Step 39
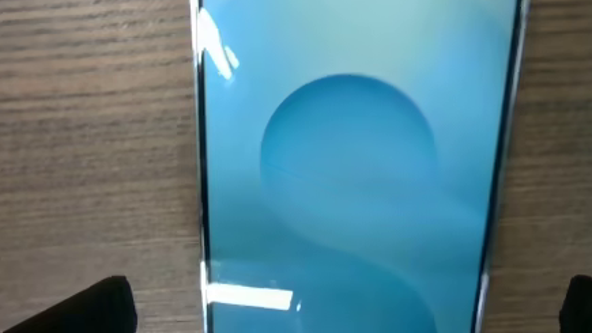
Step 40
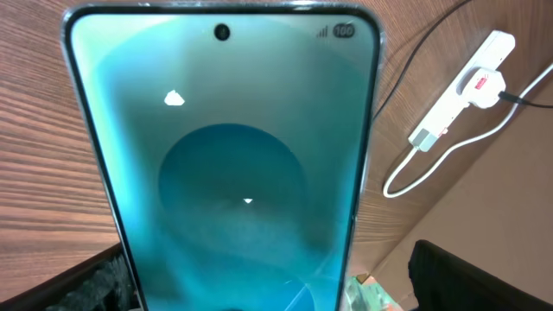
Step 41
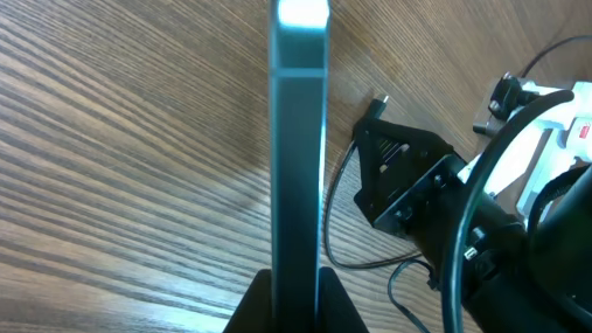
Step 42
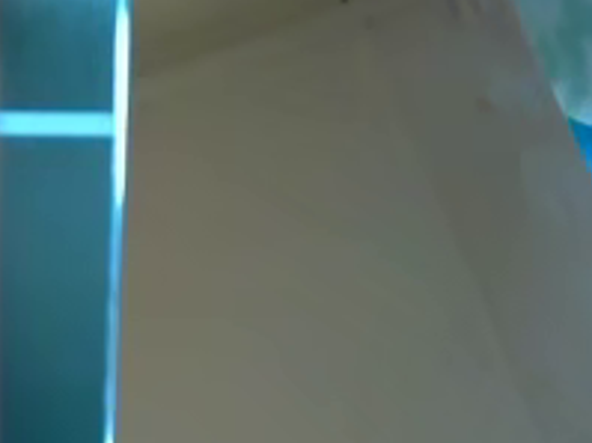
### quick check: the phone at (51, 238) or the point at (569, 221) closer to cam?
the phone at (51, 238)

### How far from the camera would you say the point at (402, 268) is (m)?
approximately 0.992 m

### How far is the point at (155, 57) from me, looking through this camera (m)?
approximately 1.004 m

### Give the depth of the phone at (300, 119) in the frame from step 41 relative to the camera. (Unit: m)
approximately 0.062 m

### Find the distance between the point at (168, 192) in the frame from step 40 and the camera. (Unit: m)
approximately 0.072 m

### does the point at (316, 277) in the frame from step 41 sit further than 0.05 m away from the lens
yep

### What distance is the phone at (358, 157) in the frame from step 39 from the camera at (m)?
approximately 0.101 m

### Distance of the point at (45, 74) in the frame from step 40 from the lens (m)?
approximately 0.175 m

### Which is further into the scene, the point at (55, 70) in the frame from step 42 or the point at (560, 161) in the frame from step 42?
the point at (560, 161) in the frame from step 42

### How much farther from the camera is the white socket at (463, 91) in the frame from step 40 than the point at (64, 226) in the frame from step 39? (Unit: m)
0.293 m

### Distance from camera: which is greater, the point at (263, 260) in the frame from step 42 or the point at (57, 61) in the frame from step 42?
the point at (263, 260) in the frame from step 42

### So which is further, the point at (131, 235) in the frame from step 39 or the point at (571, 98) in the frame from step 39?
the point at (131, 235) in the frame from step 39

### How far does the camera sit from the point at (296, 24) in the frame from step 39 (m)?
approximately 0.093 m

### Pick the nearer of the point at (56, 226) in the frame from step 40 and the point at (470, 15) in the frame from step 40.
the point at (56, 226) in the frame from step 40

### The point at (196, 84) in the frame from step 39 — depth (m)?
approximately 0.103 m

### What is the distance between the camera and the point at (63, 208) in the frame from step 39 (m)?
approximately 0.123 m

